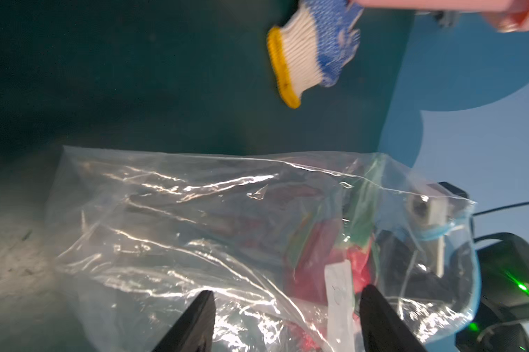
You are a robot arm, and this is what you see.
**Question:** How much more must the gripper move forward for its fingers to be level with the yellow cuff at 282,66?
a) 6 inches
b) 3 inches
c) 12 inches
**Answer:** a

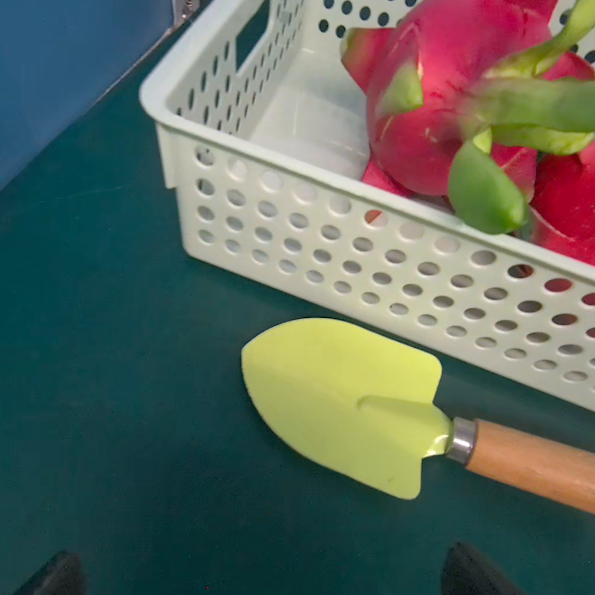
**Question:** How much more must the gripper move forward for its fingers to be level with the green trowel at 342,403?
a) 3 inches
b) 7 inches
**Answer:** a

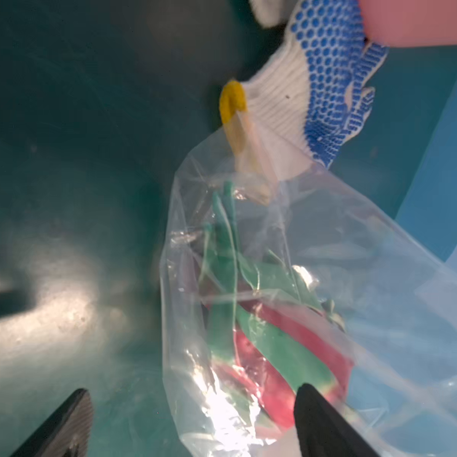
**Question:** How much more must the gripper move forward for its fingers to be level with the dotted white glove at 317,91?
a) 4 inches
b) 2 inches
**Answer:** a

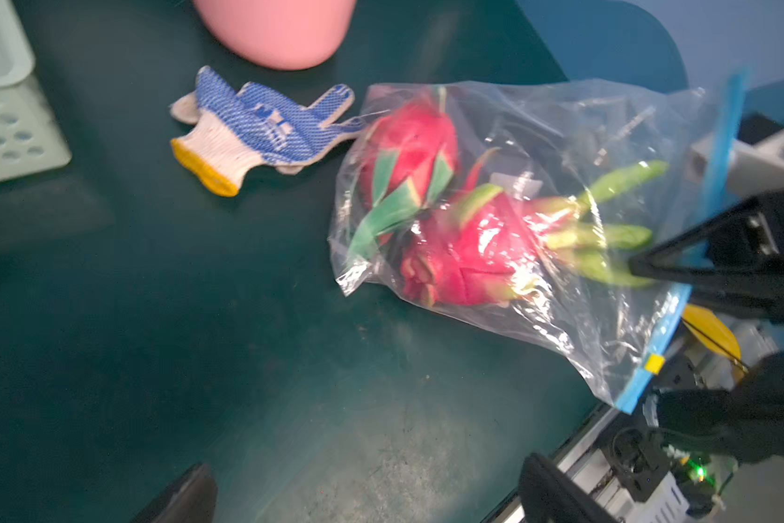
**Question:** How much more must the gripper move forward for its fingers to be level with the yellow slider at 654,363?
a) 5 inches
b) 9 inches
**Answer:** a

